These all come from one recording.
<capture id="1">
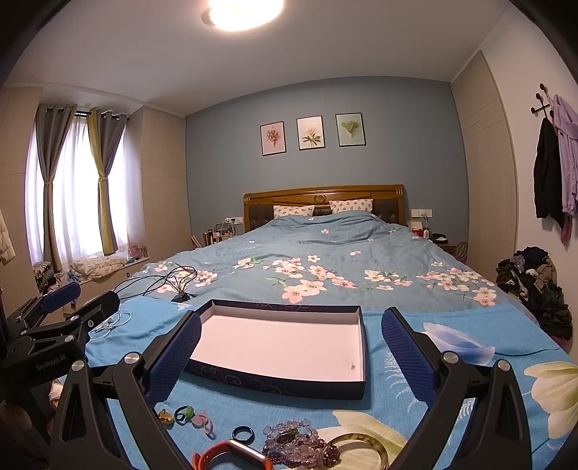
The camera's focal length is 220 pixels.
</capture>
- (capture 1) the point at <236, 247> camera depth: 1.45 m
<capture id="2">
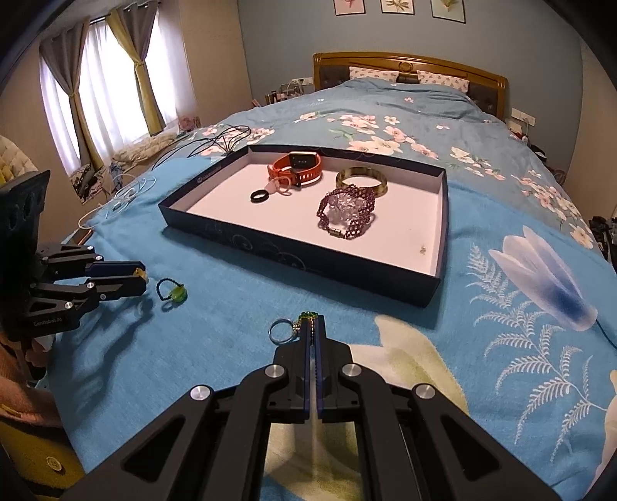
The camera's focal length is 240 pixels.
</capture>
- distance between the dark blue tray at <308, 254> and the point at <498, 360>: 0.16 m
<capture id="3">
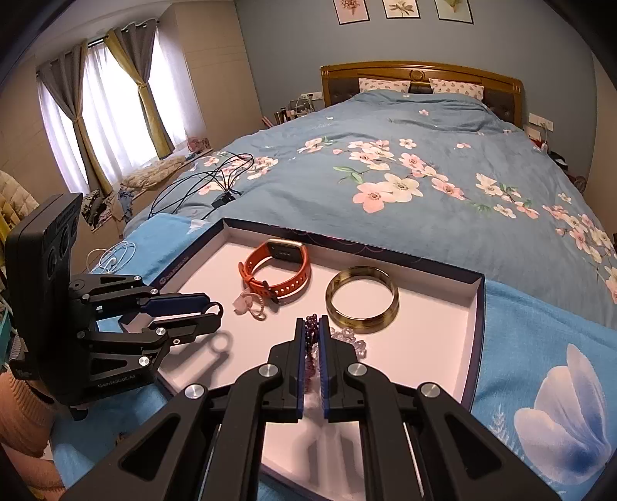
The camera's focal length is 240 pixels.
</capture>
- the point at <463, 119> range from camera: 1.00 m
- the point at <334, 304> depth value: 0.20 m
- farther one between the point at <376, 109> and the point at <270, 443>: the point at <376, 109>
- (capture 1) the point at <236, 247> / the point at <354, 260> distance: 0.78 m
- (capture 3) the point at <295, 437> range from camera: 0.13 m
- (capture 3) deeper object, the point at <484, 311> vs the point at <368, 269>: the point at <368, 269>
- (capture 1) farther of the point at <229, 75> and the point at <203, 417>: the point at <229, 75>
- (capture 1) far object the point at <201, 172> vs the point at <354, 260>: the point at <201, 172>
